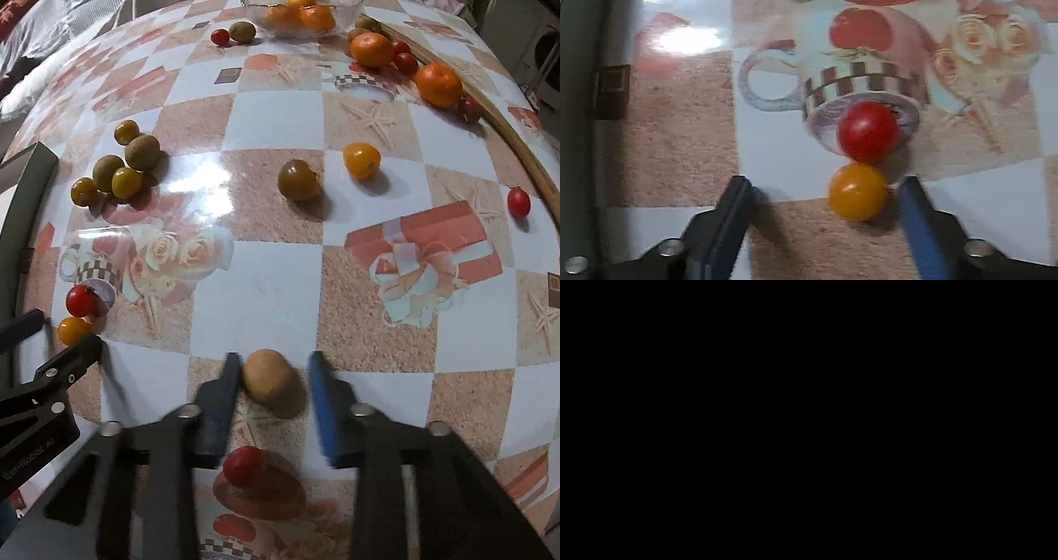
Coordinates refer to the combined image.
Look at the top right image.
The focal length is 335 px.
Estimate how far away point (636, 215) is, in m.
0.12
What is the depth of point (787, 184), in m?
0.12
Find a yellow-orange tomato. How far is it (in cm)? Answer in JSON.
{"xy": [857, 191], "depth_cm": 11.0}
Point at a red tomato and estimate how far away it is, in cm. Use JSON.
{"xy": [868, 132], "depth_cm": 11.2}
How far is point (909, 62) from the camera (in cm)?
13.5
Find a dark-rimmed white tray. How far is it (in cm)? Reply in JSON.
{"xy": [576, 9], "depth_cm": 11.5}
